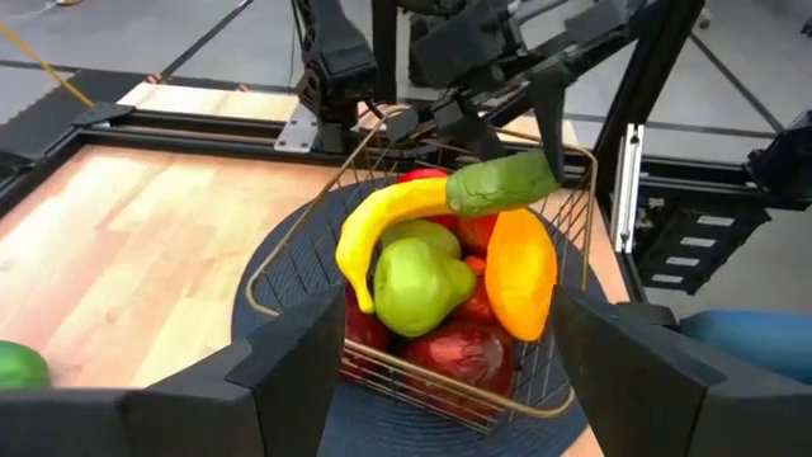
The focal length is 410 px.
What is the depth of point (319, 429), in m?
0.086
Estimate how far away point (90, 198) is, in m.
0.504
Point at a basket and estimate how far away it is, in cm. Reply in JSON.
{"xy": [551, 392], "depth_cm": 35.8}
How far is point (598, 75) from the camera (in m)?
2.708
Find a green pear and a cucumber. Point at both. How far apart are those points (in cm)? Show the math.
Green pear: pixel (424, 279), depth ≈ 30.2 cm
Cucumber: pixel (505, 183), depth ≈ 29.4 cm
Difference in the image plane ≈ 9.1 cm
Depth difference = 30.2 - 29.4 = 0.8 cm
Distance = sqrt(difference in the image plane^2 + depth difference^2) = sqrt(9.1^2 + 0.8^2) = 9.1 cm
